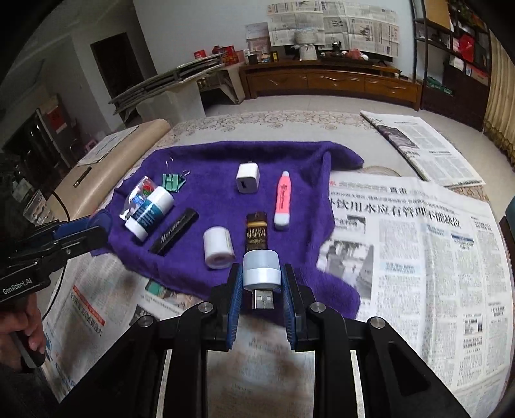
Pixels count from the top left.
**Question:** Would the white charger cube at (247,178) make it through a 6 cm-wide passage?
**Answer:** yes

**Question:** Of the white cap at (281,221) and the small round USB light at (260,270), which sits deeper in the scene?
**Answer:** The more distant is the white cap.

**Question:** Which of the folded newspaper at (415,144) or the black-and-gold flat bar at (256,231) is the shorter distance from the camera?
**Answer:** It's the black-and-gold flat bar.

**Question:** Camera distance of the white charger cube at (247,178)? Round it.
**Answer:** Around 24 cm.

